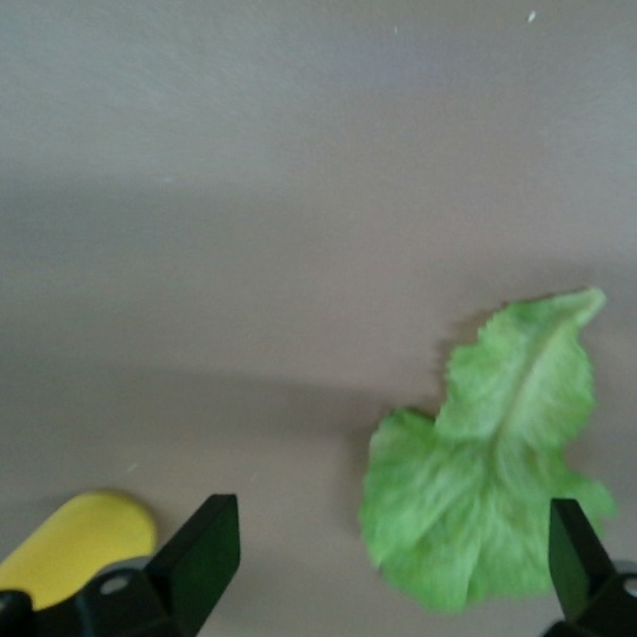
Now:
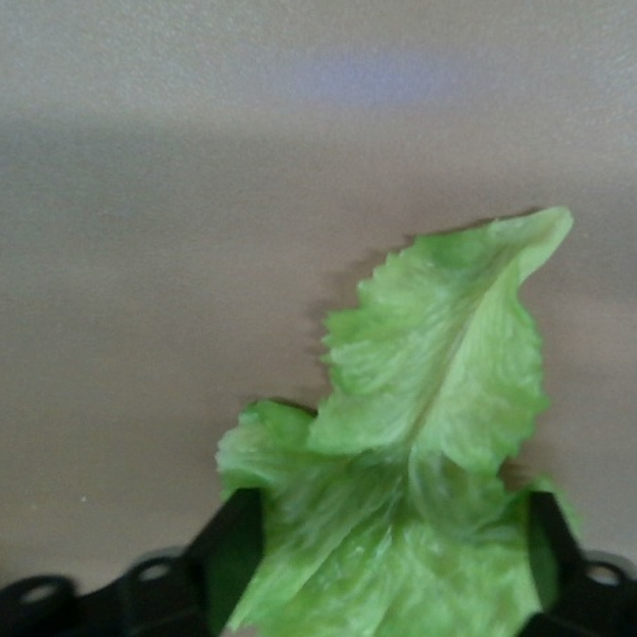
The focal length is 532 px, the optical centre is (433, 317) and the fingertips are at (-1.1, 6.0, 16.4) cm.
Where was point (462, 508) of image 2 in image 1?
[533, 477]
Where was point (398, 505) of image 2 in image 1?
[486, 480]
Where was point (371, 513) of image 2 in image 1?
[470, 484]
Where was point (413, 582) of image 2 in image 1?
[497, 532]
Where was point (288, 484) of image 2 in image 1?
[416, 463]
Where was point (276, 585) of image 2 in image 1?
[406, 532]
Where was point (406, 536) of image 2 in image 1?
[490, 501]
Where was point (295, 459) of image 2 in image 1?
[421, 446]
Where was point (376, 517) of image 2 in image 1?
[472, 487]
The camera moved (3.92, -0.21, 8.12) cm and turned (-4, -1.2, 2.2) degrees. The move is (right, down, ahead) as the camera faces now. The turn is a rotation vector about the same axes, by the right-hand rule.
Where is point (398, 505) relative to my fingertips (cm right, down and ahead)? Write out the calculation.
Same point in image 1: (486, 480)
Lens distortion: small
With the camera's turn undone = (486, 480) rotated by (4, 1.2, -2.2) degrees = (502, 438)
Disparity in x = 502 − 398 = 104 px
Pixels from centre = 502 − 433 = 69 px
Depth = (focal length × move right − pixels from centre × move ahead) / disparity = (532 × 3.92 − 69 × 8.12) / 104 = (2085.44 − 560.28) / 104 = 1525.16 / 104 = 14.7 cm
Right of the camera = (x − centre x) × depth / focal length = (398 − 433) × 14.7 / 532 = -1.0 cm
Down from the camera = (y − centre y) × depth / focal length = (505 − 317) × 14.7 / 532 = 5.2 cm
From the fingertips = (right, down, depth) − fingertips = (-1.0, 5.2, 14.7) − (-1.1, 6.0, 16.4) = (0.1, -0.8, -1.7) cm
If I closed now, would that point be between the fingertips? yes
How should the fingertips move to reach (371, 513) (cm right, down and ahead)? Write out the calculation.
Same point in image 1: (470, 484)
Lens distortion: small
With the camera's turn undone = (470, 484) rotated by (4, 1.2, -2.2) degrees = (486, 443)
Disparity in x = 486 − 371 = 115 px
Pixels from centre = 486 − 433 = 53 px
Depth = (focal length × move right − pixels from centre × move ahead) / disparity = (532 × 3.92 − 53 × 8.12) / 115 = (2085.44 − 430.36) / 115 = 1655.08 / 115 = 14.4 cm
Right of the camera = (x − centre x) × depth / focal length = (371 − 433) × 14.4 / 532 = -1.7 cm
Down from the camera = (y − centre y) × depth / focal length = (513 − 317) × 14.4 / 532 = 5.3 cm
From the fingertips = (right, down, depth) − fingertips = (-1.7, 5.3, 14.4) − (-1.1, 6.0, 16.4) = (-0.6, -0.7, -2.0) cm
If I closed now, would that point be between the fingertips? yes
